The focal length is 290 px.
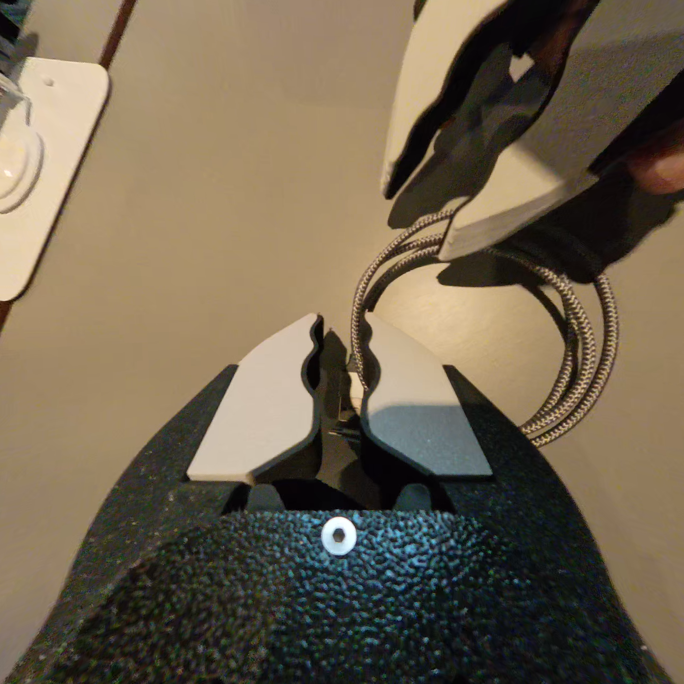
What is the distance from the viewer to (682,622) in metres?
0.104

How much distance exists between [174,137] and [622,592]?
36.3 centimetres

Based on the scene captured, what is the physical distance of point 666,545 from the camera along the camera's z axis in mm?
108

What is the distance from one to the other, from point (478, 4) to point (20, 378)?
36.7cm

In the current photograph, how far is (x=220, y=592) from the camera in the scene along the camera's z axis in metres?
0.043

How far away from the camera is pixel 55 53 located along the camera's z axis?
285 millimetres

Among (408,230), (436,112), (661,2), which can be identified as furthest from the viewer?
(408,230)

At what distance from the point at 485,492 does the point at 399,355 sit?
0.050m

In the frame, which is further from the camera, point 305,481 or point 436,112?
point 305,481

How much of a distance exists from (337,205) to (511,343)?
121 millimetres

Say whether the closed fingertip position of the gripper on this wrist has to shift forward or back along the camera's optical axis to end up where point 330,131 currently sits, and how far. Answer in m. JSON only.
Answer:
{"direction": "forward", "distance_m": 0.034}

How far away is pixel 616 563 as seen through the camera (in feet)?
0.367

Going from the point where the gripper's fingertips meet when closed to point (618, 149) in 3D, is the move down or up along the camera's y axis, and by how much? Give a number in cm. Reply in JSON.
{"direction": "up", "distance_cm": 4.1}

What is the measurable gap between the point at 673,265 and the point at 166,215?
0.288 metres

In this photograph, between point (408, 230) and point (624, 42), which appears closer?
point (624, 42)

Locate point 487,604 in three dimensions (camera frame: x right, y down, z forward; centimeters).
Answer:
(2.2, 3.9, 4.3)

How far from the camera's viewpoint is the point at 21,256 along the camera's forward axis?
0.253 metres

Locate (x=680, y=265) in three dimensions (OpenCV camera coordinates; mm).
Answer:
(139, -31, 118)

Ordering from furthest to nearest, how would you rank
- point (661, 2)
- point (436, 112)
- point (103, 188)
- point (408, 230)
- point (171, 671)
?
point (103, 188), point (408, 230), point (436, 112), point (661, 2), point (171, 671)

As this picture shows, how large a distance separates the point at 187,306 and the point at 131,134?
0.165m

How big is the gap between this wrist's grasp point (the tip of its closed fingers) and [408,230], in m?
0.059

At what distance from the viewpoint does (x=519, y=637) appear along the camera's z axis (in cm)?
4.0

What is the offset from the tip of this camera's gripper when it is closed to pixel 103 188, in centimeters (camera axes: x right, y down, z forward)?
(-19.7, -11.7, 9.3)

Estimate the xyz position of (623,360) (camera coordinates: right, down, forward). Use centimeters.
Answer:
(11.8, 0.8, 12.0)

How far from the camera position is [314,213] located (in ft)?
0.572

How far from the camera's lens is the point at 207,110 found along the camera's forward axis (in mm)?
212

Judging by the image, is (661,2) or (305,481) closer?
(661,2)
